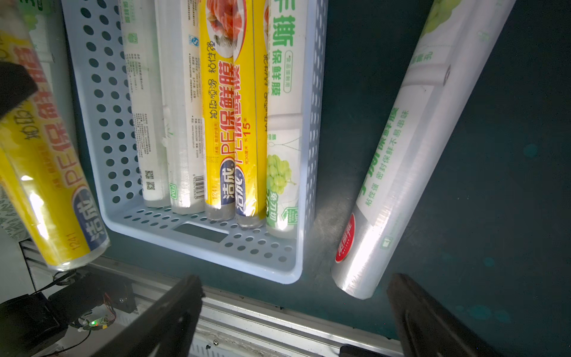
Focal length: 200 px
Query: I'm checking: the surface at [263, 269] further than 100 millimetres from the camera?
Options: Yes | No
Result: Yes
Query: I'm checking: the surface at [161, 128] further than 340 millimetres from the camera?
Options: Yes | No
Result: No
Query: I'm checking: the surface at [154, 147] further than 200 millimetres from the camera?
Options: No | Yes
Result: Yes
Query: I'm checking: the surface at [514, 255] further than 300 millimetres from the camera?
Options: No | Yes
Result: No
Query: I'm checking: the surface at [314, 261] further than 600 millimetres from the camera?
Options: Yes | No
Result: No
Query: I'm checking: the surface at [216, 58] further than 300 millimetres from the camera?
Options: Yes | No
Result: No
